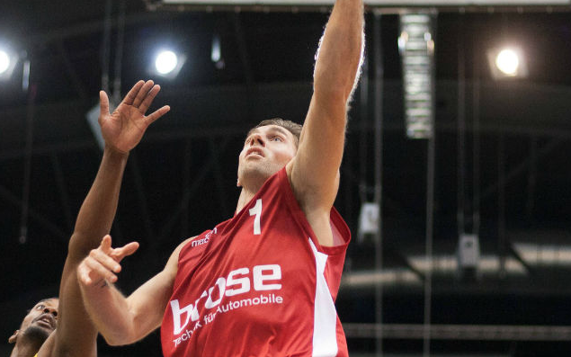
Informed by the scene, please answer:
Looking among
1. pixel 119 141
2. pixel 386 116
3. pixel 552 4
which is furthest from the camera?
pixel 386 116

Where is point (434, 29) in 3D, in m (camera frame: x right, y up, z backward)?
(1.93, 1.93, -13.87)

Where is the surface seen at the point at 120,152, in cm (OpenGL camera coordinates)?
(-52, 8, -334)

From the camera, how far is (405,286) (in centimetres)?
1563

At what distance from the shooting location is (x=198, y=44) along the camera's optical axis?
14.3 meters

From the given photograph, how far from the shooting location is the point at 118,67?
13805 millimetres

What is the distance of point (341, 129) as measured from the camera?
124 inches

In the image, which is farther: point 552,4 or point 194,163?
point 194,163

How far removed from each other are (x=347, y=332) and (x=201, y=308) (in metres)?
12.4

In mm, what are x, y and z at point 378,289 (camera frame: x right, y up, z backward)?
(1339, -1602, -15557)

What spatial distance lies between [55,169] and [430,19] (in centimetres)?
677

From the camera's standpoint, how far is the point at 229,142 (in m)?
16.7

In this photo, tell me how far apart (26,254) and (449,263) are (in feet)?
24.0

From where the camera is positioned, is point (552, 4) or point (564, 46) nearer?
point (552, 4)

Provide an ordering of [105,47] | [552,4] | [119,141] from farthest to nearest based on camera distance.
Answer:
1. [105,47]
2. [552,4]
3. [119,141]

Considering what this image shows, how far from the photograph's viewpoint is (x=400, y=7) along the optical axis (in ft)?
27.3

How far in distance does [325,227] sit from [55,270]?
51.3ft

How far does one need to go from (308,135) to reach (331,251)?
0.38 m

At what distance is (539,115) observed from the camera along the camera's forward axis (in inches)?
584

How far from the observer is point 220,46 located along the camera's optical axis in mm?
14240

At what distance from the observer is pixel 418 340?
64.9 feet

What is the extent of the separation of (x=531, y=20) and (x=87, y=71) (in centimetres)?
596

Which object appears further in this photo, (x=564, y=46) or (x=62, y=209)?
(x=62, y=209)
